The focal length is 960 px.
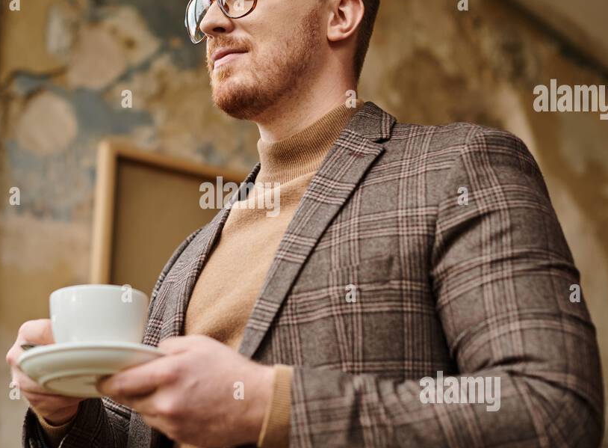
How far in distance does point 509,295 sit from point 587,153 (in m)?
2.78

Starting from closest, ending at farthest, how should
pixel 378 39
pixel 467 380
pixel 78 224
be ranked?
pixel 467 380, pixel 78 224, pixel 378 39

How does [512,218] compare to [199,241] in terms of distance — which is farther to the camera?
[199,241]

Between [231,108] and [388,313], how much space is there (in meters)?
0.47

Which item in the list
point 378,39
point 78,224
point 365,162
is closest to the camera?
point 365,162

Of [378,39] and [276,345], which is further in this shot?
[378,39]

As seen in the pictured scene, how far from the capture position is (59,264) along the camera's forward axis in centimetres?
243

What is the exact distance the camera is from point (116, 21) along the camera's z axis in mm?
2735

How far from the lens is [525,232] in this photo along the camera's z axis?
3.56ft

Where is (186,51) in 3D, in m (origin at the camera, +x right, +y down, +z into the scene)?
(-0.35, -0.51, 2.84)

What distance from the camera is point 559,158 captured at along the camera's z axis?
359 cm

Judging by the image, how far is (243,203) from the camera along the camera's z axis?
1.41 m

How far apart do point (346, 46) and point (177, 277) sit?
47 centimetres

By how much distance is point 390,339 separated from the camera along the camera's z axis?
1107mm

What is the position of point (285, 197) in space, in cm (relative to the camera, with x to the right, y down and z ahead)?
(-3, -4, 136)

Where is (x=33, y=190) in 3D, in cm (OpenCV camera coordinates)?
(-70, -9, 244)

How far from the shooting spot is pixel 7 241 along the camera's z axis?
2369mm

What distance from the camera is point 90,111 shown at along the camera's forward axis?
2596 millimetres

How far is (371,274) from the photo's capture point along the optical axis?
1133 millimetres

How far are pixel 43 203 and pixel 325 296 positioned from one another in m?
1.50

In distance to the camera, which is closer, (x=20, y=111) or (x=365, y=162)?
(x=365, y=162)

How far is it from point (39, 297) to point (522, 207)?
1.58 metres

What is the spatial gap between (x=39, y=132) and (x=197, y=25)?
1115mm
